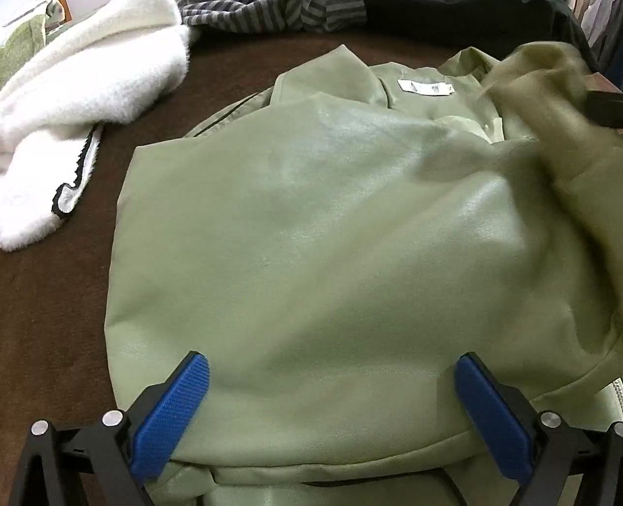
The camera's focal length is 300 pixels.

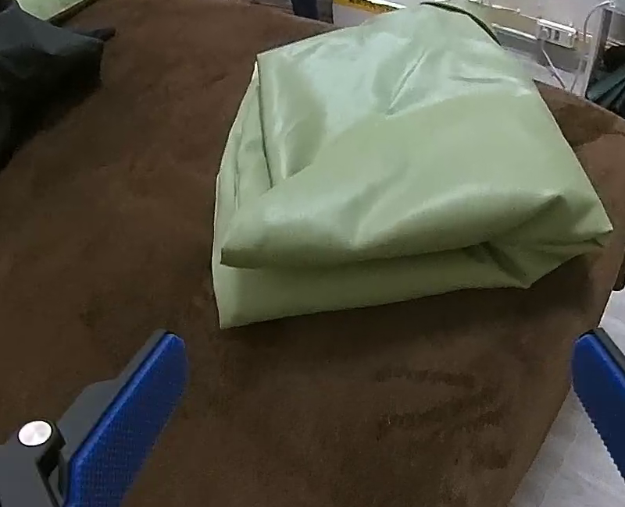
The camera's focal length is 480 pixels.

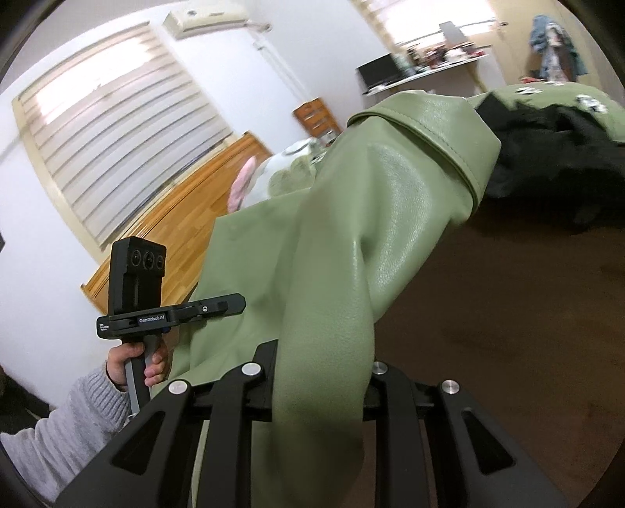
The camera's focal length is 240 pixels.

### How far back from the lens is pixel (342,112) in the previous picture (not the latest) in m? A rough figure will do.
0.39

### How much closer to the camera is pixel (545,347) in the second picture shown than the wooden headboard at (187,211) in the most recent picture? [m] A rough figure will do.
0.92

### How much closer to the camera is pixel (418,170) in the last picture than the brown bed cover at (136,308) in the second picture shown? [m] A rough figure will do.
0.28

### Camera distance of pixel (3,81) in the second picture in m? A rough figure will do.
0.51

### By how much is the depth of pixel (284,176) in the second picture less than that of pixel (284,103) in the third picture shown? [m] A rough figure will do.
1.53

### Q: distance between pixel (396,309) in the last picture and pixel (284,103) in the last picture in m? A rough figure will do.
2.17

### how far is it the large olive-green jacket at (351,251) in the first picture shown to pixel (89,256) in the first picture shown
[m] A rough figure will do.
0.18

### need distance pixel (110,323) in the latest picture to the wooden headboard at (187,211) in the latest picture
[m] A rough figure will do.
1.20

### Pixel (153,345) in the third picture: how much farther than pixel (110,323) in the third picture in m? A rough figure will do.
0.04

